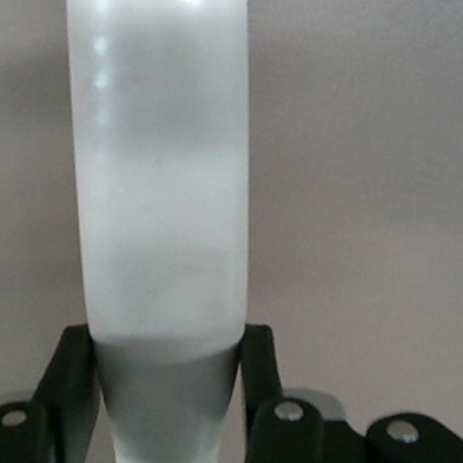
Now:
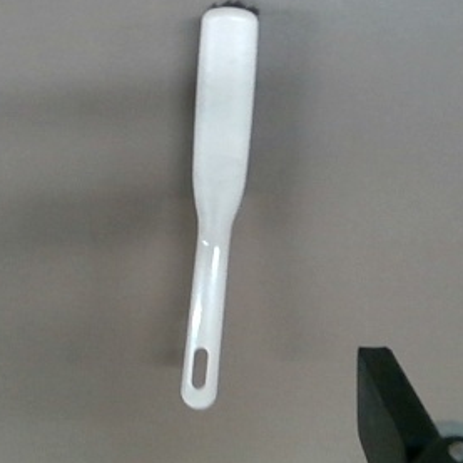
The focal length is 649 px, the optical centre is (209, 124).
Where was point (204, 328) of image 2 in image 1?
out of view
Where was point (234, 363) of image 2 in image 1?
out of view
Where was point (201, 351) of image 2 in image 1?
out of view
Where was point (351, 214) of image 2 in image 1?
out of view
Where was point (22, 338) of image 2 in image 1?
out of view
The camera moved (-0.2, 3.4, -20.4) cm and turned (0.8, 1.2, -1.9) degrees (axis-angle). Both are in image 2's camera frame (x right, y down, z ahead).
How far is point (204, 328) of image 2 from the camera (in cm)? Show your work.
In image 1: out of view, so can't triangulate
Depth ≈ 46.0 cm
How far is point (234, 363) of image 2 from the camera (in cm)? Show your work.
In image 1: out of view, so can't triangulate
Depth ≈ 52.5 cm
